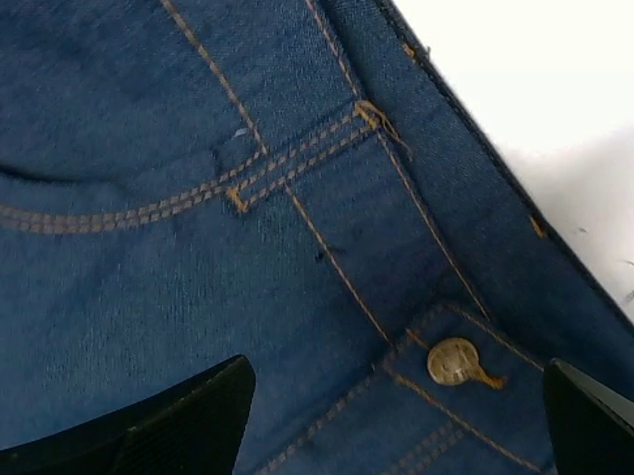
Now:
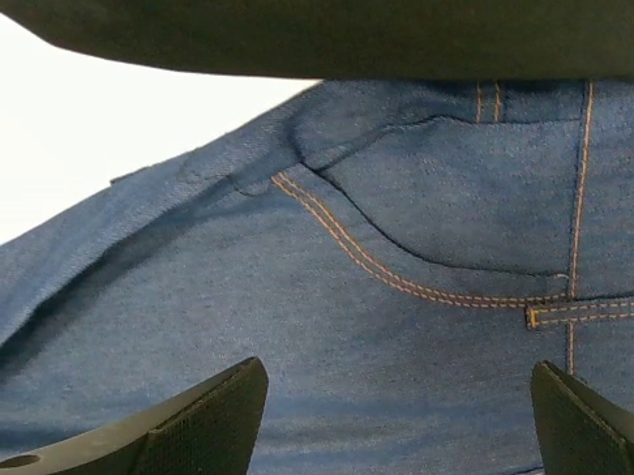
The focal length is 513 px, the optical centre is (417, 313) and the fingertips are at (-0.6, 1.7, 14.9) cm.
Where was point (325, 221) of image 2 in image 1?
out of view
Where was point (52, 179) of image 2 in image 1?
out of view
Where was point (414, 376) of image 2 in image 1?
[152, 328]
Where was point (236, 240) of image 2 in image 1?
out of view
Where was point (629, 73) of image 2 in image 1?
out of view
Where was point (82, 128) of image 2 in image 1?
out of view
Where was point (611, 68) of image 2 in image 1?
out of view
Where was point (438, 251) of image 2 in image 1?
[91, 165]
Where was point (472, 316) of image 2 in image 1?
[172, 229]
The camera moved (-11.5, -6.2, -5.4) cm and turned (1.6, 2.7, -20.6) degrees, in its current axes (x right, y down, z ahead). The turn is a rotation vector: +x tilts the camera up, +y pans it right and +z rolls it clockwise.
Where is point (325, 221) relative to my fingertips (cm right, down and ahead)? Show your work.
In image 1: out of view, so can't triangulate
Depth ≈ 23.0 cm
Right of the camera = (x - centre x) · depth / focal length = (325 - 417) · 23.0 / 513 = -4.1 cm
Down from the camera = (y - centre y) · depth / focal length = (221 - 313) · 23.0 / 513 = -4.1 cm
Offset = (right, down, depth) - fingertips = (-4.1, -4.1, 23.0) - (-0.6, 1.7, 14.9) = (-3.5, -5.8, 8.1) cm
If I closed now, would that point be between the fingertips? no
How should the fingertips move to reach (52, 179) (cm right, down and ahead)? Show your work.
In image 1: out of view, so can't triangulate
Depth ≈ 23.0 cm
Right of the camera ≈ -16.6 cm
Down from the camera ≈ -6.1 cm
Offset = (right, down, depth) - fingertips = (-16.6, -6.1, 23.0) - (-0.6, 1.7, 14.9) = (-16.0, -7.8, 8.1) cm
If I closed now, would that point be between the fingertips? no
